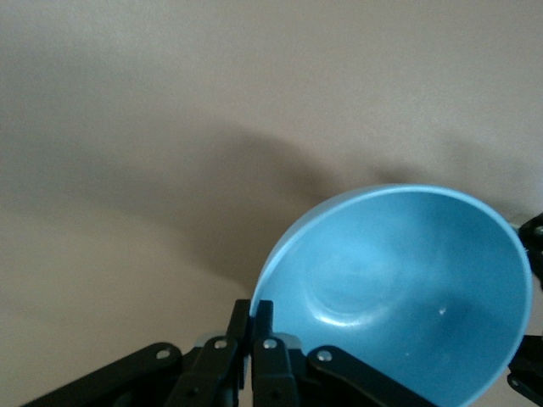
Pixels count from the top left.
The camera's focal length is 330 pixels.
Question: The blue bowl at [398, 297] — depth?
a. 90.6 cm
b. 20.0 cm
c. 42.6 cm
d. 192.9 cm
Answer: b. 20.0 cm

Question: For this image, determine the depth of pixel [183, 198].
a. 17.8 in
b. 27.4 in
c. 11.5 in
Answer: c. 11.5 in

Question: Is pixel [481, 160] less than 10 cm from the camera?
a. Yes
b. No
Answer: b. No

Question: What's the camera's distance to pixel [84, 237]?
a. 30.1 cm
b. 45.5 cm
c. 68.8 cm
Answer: a. 30.1 cm

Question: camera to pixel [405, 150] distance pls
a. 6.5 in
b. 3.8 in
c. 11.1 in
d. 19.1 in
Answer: c. 11.1 in

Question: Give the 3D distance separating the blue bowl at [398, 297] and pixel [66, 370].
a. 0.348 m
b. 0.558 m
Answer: a. 0.348 m

